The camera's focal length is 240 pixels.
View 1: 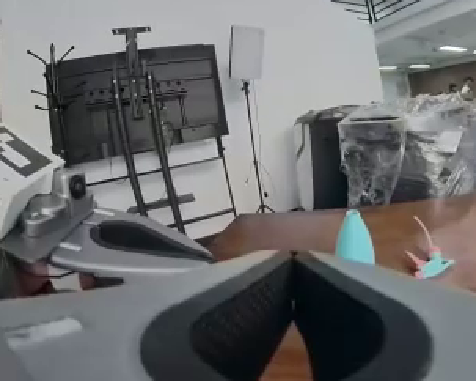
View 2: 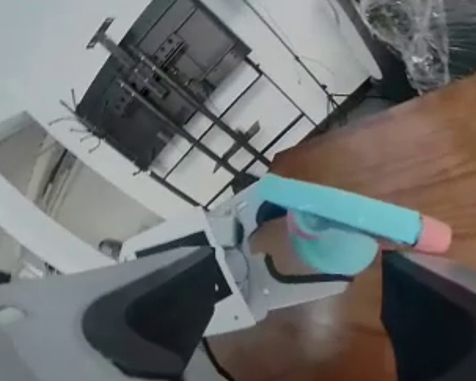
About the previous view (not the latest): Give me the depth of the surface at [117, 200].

1.64 m

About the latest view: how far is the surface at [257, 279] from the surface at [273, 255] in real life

0.32 m

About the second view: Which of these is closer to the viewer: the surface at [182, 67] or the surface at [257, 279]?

The surface at [257, 279]

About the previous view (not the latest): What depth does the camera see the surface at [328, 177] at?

1.59 m

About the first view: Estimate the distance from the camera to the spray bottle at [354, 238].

0.41 m

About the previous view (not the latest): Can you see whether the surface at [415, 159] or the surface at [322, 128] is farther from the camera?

The surface at [322, 128]

